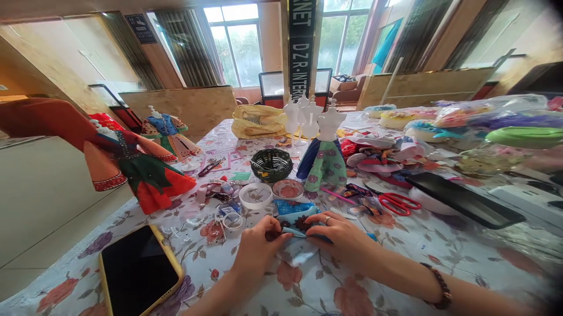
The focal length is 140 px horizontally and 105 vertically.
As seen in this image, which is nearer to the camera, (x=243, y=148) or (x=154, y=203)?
(x=154, y=203)

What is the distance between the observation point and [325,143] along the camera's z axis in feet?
0.99

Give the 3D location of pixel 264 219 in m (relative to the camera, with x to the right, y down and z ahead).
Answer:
(-0.020, 0.138, 0.247)

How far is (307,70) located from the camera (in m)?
1.91

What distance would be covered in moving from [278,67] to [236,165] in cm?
402.2

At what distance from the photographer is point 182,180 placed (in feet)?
1.23

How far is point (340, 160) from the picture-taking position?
32.0 cm

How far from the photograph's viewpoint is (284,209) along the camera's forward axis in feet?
1.02

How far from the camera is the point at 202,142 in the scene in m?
0.72

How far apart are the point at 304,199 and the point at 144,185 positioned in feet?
1.19

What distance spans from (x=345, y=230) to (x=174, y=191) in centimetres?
40.7

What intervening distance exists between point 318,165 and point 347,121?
0.74m

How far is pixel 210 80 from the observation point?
215.7 cm

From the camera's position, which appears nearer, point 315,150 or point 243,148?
point 315,150

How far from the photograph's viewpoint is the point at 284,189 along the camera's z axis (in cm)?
38.2

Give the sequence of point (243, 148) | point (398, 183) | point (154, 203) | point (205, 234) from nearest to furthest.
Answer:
point (205, 234) < point (154, 203) < point (398, 183) < point (243, 148)

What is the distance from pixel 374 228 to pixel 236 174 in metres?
0.36

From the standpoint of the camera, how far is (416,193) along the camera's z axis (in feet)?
1.03

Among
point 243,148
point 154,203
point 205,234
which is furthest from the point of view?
point 243,148

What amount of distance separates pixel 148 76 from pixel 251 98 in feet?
7.35

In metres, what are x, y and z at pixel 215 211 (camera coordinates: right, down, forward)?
(-0.144, 0.160, 0.332)

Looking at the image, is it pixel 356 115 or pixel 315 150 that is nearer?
pixel 315 150

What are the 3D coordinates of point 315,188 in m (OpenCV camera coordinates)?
(0.099, 0.092, 0.346)
